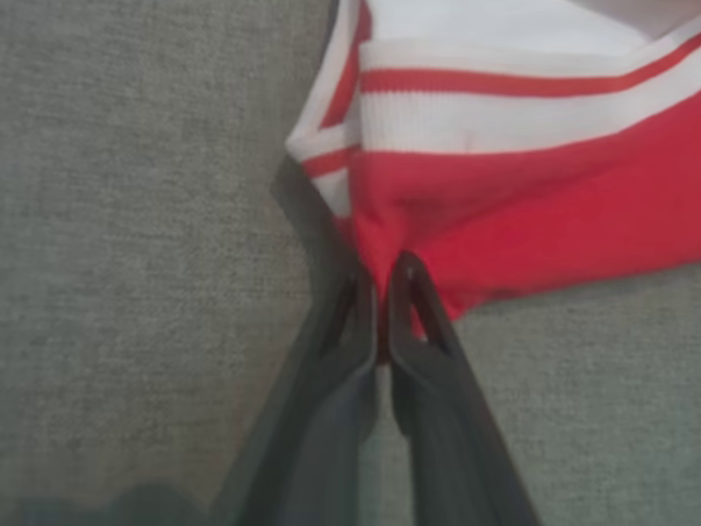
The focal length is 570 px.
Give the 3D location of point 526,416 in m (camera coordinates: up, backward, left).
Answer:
(-0.035, -0.129, -0.040)

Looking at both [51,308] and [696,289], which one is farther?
[696,289]

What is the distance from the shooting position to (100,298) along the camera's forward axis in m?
0.106

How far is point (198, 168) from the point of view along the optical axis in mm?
116

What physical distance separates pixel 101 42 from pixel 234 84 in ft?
0.089

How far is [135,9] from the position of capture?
11.9cm

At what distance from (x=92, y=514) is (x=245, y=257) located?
0.168 feet

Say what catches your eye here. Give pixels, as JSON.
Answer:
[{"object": "striped sleeve band", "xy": [580, 96]}]

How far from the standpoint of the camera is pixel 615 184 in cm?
13.6

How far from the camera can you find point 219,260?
11.3 cm

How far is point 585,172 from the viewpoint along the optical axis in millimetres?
128

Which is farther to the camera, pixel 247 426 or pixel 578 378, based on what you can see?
pixel 578 378

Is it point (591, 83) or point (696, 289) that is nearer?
point (591, 83)

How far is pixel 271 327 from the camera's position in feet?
0.374

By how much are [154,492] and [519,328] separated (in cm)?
8.3

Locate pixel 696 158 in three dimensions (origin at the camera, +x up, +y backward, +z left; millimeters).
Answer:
(29, -147, -96)

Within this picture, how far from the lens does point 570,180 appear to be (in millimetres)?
128

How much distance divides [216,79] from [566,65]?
0.077 metres
